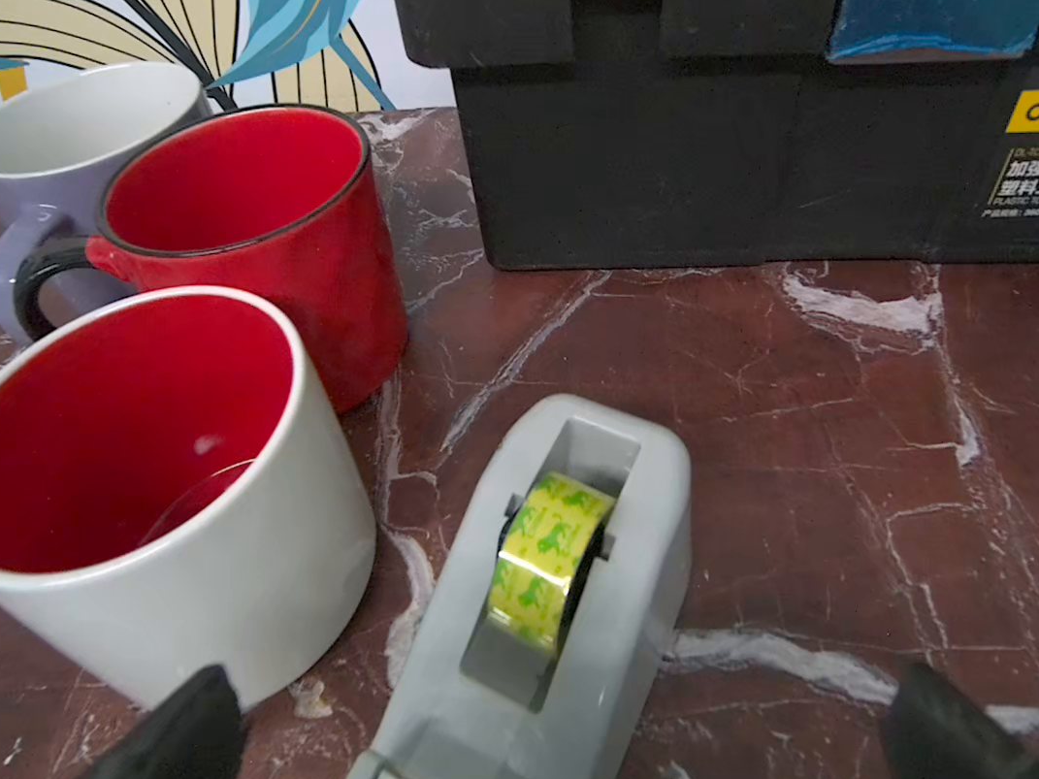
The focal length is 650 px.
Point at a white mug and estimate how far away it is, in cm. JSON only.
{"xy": [145, 500], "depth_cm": 20.9}
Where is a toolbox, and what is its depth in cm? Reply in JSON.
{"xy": [818, 3], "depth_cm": 20.8}
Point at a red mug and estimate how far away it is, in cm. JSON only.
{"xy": [242, 201], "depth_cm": 26.1}
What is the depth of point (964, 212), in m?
0.273
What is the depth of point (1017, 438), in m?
0.235
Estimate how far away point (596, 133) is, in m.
0.253
